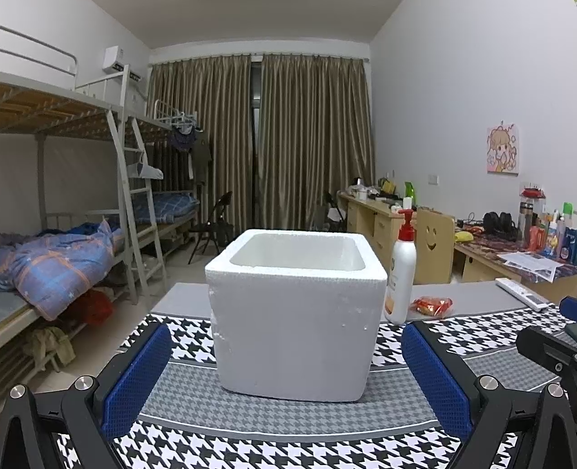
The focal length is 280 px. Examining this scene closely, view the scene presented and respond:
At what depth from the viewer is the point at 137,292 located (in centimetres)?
212.5

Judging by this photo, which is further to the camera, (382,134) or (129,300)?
(382,134)

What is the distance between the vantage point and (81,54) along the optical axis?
1.87 meters

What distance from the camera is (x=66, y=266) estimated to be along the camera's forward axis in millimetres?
1005

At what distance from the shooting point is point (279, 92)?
11.855ft

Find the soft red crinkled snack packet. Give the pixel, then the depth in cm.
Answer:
[432,306], 47.3 cm

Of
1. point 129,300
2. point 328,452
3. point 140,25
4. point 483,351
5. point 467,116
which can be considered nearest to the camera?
point 328,452

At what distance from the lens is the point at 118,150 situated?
1526 millimetres

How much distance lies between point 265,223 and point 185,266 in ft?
4.75

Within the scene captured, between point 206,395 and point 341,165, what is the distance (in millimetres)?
3885

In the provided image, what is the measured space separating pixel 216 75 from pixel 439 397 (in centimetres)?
434.3

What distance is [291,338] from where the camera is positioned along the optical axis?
26.3cm

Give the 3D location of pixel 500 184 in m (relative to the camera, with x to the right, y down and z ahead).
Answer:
(1.322, -0.320, 1.349)

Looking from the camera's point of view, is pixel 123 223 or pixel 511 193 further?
pixel 123 223

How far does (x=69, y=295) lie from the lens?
3.139 ft

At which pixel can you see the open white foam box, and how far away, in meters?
[296,311], 0.255 meters

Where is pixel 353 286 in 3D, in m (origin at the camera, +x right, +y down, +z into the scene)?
(0.059, 0.047, 0.244)

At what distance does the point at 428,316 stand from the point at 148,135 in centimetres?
329.3

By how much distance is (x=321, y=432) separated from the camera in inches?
9.31
